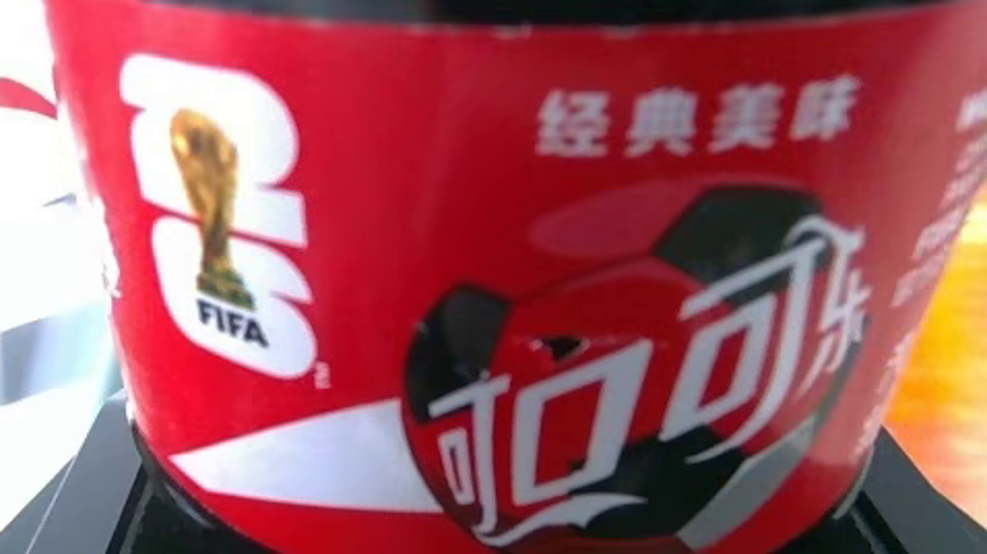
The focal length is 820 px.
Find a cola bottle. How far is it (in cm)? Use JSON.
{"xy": [537, 139], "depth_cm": 4.3}
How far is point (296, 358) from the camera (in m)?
0.05
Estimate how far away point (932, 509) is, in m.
0.06
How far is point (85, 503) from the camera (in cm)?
6.6
